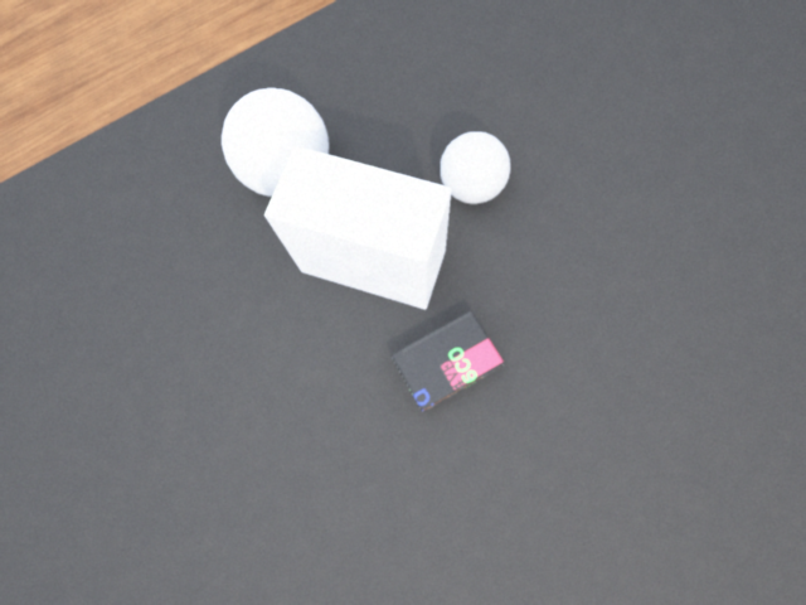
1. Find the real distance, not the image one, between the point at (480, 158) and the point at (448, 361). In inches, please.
4 inches
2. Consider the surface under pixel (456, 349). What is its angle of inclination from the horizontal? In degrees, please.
0 degrees
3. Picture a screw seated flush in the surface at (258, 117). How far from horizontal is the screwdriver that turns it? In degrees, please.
83 degrees
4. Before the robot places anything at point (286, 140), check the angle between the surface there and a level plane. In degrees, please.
39 degrees
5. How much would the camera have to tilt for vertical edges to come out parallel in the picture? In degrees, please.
73 degrees
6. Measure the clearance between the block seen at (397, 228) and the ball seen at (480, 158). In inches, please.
1 inch
